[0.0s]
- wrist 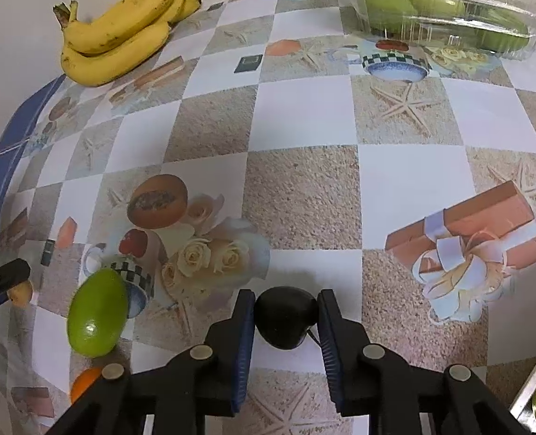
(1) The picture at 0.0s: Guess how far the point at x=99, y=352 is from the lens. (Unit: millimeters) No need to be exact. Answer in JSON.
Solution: {"result_mm": 138}
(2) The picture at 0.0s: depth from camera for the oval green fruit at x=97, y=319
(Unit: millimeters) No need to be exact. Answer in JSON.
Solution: {"result_mm": 137}
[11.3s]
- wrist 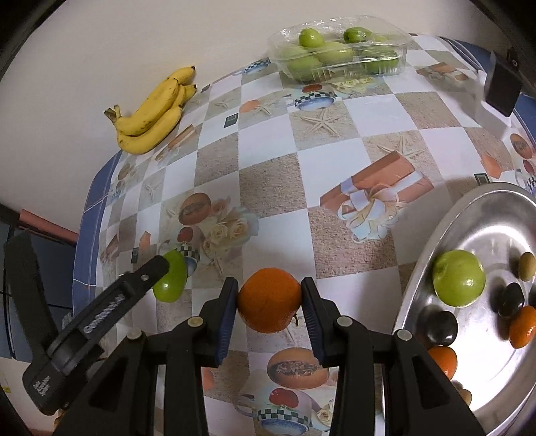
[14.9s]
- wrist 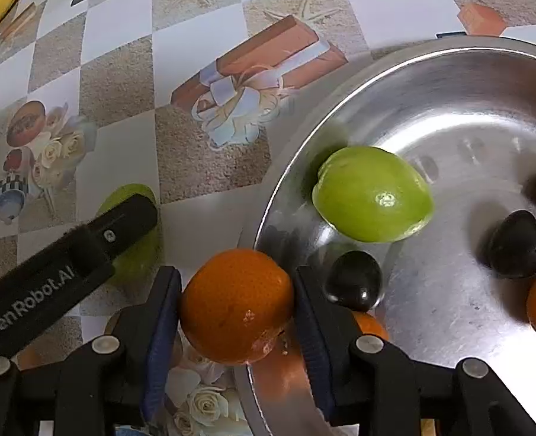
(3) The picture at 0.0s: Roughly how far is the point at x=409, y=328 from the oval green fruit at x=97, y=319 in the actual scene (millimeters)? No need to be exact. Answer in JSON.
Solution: {"result_mm": 166}
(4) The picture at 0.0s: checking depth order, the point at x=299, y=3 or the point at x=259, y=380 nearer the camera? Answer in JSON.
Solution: {"result": "point at x=259, y=380"}
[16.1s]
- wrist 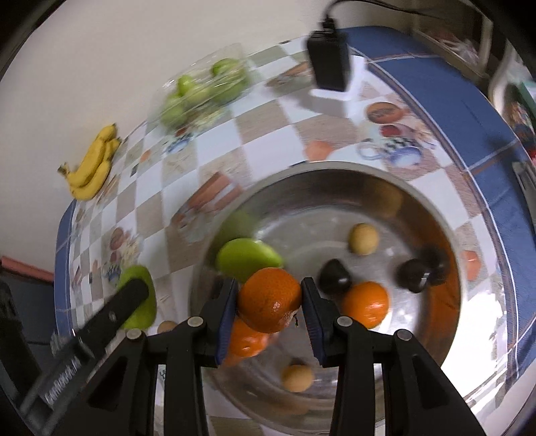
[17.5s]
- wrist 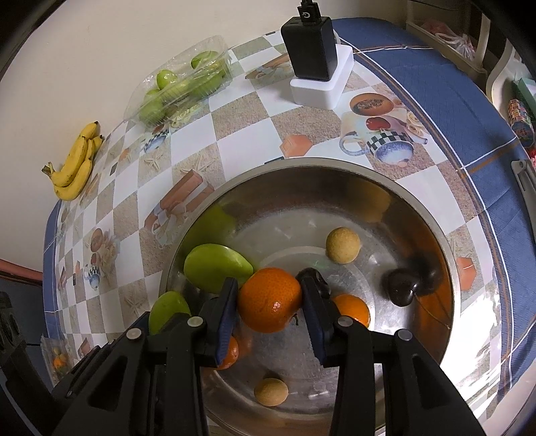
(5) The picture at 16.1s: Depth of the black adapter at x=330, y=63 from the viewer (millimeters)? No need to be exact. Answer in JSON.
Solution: {"result_mm": 147}
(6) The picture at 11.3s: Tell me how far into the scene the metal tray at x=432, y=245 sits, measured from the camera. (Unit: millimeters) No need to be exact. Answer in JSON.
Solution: {"result_mm": 101}
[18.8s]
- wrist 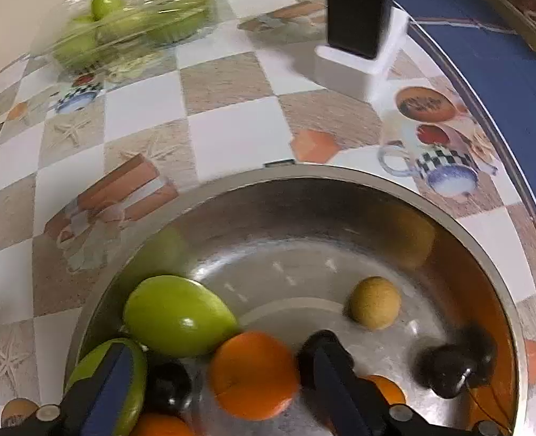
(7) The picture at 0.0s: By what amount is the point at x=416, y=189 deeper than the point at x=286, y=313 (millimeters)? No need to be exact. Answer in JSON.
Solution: {"result_mm": 31}
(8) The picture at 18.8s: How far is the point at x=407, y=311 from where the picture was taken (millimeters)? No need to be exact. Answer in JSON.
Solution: {"result_mm": 162}
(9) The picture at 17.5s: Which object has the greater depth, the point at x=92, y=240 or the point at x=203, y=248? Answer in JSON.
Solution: {"result": "point at x=92, y=240"}
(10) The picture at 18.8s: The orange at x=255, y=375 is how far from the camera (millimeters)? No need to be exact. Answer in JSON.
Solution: {"result_mm": 123}
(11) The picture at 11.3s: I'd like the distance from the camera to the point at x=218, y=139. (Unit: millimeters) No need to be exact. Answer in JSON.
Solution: {"result_mm": 253}
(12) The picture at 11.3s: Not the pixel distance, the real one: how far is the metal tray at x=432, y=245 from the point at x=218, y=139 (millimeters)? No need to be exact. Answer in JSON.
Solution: {"result_mm": 265}
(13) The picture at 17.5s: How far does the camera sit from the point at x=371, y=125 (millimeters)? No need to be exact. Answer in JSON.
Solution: {"result_mm": 169}
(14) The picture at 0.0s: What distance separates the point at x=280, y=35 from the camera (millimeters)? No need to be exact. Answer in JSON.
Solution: {"result_mm": 227}
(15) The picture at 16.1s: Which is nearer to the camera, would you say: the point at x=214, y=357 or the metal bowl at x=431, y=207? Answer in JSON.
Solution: {"result": "point at x=214, y=357"}
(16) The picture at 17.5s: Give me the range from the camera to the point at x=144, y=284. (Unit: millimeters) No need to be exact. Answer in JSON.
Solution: {"result_mm": 207}
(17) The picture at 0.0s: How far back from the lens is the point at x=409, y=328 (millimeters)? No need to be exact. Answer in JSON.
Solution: {"result_mm": 118}
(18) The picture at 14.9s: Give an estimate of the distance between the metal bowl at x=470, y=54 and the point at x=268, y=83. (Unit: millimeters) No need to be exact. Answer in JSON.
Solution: {"result_mm": 112}
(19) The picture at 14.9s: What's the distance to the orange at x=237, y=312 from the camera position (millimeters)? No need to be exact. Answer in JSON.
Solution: {"result_mm": 106}
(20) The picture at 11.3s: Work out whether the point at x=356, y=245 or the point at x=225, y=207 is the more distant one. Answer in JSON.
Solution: {"result": "point at x=225, y=207"}
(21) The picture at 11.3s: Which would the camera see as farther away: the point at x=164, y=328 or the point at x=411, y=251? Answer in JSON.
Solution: {"result": "point at x=164, y=328"}
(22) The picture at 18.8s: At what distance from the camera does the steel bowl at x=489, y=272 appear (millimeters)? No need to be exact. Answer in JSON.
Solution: {"result_mm": 137}
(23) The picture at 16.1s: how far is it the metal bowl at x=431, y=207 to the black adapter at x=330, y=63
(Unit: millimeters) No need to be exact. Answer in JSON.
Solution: {"result_mm": 165}
